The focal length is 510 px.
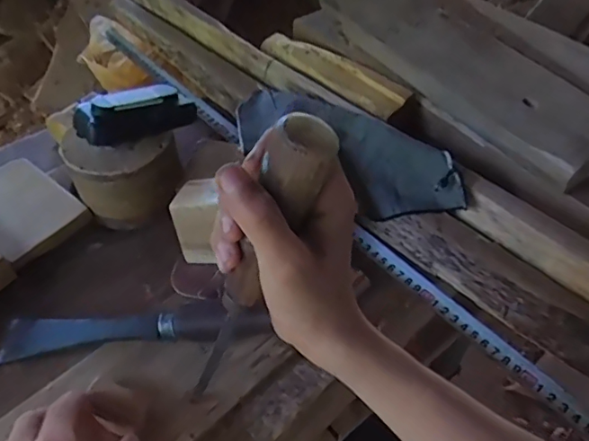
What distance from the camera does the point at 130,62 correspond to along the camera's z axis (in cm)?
69.4

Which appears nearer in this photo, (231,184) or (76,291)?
(231,184)

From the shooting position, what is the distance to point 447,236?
0.454 m

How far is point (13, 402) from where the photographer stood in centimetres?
38.6

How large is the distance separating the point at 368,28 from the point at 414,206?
0.783 ft

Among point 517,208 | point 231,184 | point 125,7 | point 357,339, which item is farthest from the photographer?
point 125,7

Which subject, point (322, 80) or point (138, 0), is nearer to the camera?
point (322, 80)

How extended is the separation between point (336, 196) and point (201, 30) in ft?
1.661

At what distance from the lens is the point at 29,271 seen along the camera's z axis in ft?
1.510

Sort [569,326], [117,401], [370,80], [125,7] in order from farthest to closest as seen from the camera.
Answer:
1. [125,7]
2. [370,80]
3. [569,326]
4. [117,401]

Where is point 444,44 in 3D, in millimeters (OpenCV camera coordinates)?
(167, -196, 573)

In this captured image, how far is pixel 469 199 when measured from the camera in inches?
18.42

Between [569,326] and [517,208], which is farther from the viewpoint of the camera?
[517,208]

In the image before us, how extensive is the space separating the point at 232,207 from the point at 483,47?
452mm

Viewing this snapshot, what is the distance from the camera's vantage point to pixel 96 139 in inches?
17.37

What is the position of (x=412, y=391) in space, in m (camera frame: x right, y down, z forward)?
(0.061, 0.088, 0.266)

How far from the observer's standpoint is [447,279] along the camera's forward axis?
1.480ft

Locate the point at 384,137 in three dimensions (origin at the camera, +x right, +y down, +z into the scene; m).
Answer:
(0.088, -0.081, 0.504)

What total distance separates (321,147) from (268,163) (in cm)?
2.4

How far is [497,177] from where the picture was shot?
1.723 feet

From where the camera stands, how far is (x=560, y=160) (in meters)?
0.453

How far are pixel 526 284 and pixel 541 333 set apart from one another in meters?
0.040
